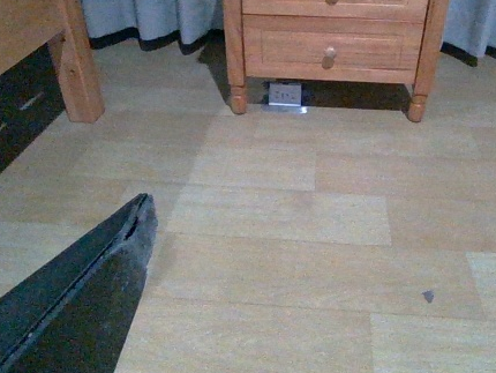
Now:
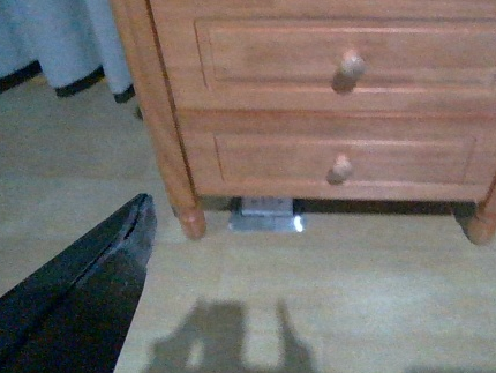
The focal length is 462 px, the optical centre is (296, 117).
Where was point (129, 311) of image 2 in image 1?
on the gripper
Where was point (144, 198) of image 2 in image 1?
on the gripper
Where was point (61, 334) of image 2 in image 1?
on the gripper
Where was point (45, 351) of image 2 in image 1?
on the gripper
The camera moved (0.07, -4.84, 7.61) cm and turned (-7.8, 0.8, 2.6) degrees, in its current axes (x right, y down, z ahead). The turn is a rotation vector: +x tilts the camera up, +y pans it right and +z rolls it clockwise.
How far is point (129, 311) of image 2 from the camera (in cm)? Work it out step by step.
Same point in image 1: it moves with the camera, so can't triangulate
Depth ≈ 9.1 cm
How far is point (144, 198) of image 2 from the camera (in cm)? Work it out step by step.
Same point in image 1: it moves with the camera, so can't triangulate
Depth ≈ 9.8 cm
